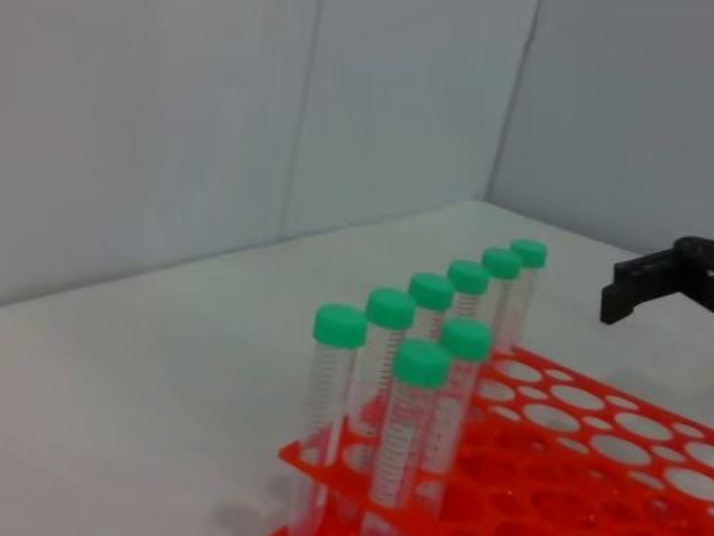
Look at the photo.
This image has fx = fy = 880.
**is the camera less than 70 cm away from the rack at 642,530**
yes

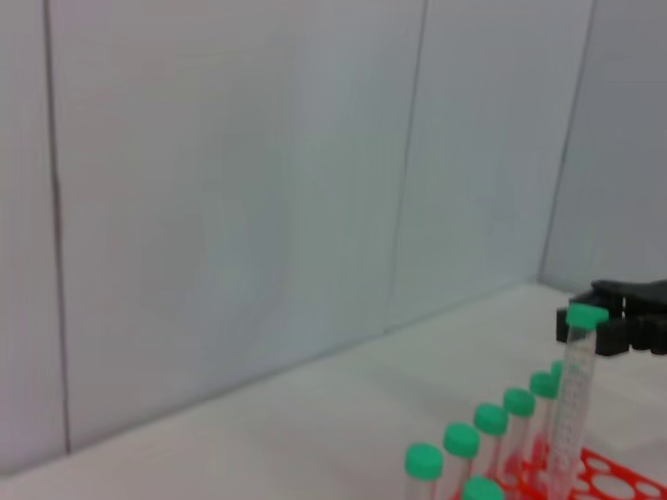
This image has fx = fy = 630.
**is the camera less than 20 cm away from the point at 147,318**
no

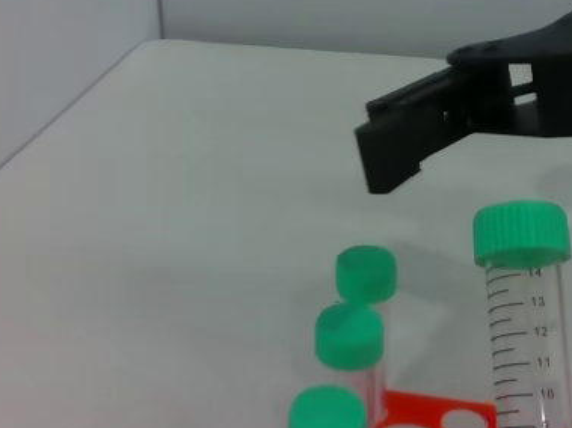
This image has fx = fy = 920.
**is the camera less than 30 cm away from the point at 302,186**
no

